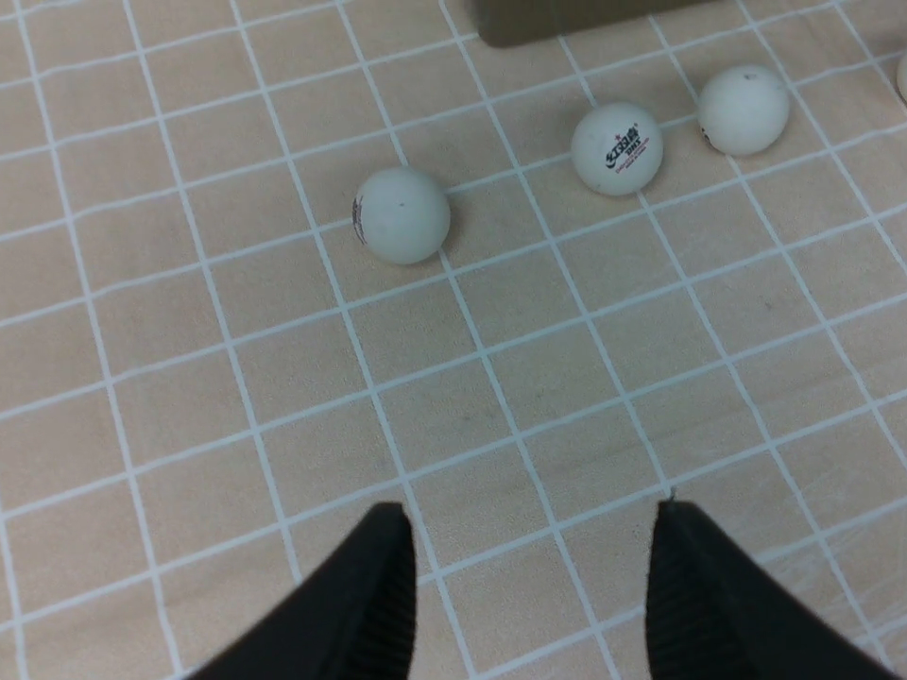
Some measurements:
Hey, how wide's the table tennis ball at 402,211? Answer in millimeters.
39 mm

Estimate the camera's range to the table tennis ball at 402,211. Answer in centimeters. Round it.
34 cm

